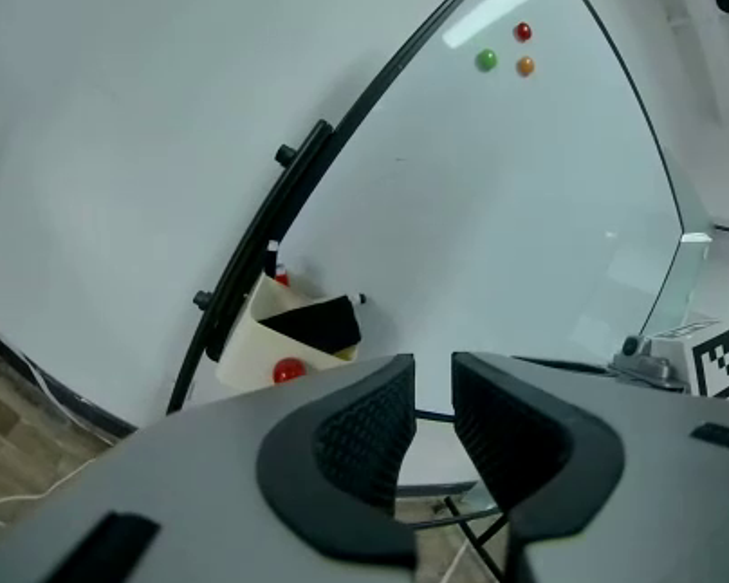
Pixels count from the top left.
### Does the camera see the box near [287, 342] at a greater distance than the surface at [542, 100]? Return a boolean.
false

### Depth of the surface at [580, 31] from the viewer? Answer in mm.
253 millimetres or so.

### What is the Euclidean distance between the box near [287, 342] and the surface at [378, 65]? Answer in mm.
Just about 319 millimetres.

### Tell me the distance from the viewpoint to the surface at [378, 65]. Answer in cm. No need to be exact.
I'd estimate 25 centimetres.

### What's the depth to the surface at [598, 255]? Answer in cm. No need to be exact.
It's roughly 47 centimetres from the lens.

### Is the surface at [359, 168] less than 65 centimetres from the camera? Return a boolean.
true

